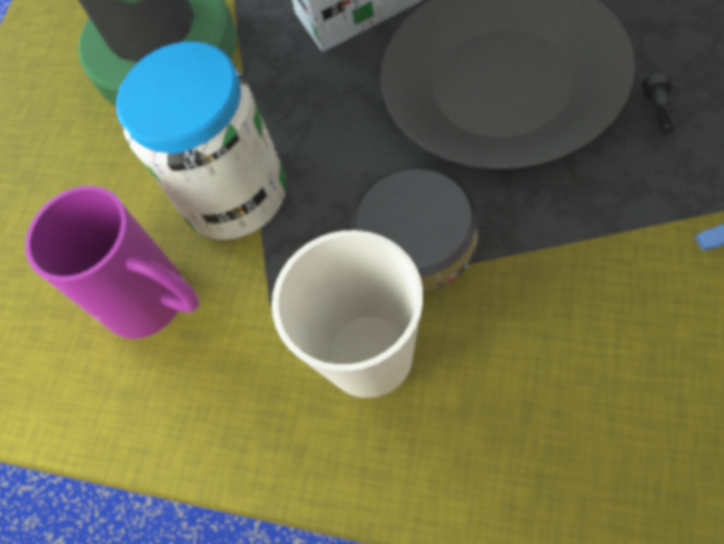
[INFO] depth order the cup at column 351, row 310 vs the plate at column 508, row 72 - farther: The plate
[INFO] camera range to pixel column 315, row 348: 44.7 cm
[INFO] depth of the jar at column 203, row 139: 42.7 cm
[INFO] pixel column 140, row 95 observed depth: 43.8 cm
[INFO] lens-to-mug at column 119, row 278 distance: 43.5 cm
